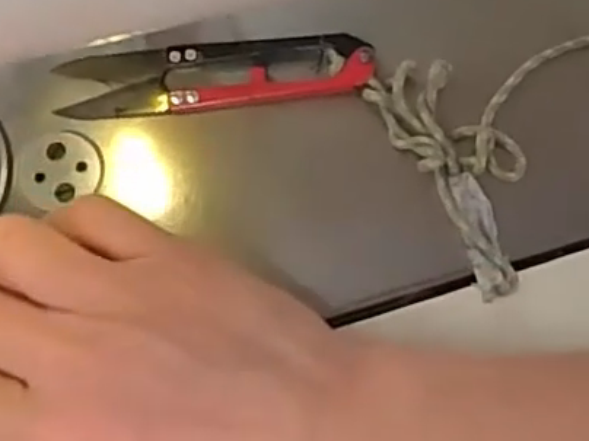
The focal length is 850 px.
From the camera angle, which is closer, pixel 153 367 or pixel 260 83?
pixel 153 367

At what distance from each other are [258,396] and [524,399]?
72 millimetres

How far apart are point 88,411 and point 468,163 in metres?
0.13

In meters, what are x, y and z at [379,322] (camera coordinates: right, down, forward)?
(0.027, 0.031, 0.262)

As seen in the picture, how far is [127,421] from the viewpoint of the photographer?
0.729 feet

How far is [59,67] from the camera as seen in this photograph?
0.950 feet

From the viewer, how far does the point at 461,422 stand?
225 millimetres

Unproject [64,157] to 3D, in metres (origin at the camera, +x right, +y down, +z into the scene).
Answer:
(-0.076, -0.021, 0.290)

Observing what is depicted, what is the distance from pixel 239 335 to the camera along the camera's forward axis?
0.24 meters

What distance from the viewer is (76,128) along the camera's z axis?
11.41 inches

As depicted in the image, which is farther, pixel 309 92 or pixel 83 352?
pixel 309 92

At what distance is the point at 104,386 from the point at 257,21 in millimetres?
135

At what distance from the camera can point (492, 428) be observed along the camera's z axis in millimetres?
225

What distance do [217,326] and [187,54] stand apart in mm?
99

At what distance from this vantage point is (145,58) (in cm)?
28.8

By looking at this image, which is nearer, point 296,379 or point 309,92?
point 296,379

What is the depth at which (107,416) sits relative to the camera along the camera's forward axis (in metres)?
0.22

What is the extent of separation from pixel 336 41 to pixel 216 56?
41 millimetres

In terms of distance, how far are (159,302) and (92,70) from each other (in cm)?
9.5

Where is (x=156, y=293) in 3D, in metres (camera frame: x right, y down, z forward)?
(-0.037, 0.019, 0.239)

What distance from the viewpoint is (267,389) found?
229mm
